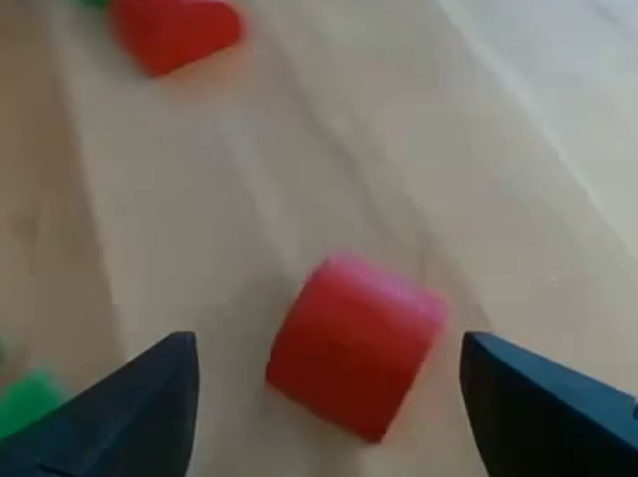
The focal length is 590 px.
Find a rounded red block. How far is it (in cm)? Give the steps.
Location: (355, 344)
Endpoints: (319, 416), (391, 272)
Size in pixels = √((391 - 319)² + (416 - 272)²) = 161 px
Actual size ≈ 3.6 cm
Distance from the camera = focal length × actual size / size in pixels = 590 × 3.6 / 161 = 13.2 cm
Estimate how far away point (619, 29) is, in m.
0.21
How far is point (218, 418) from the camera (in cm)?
13.3
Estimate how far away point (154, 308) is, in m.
0.15
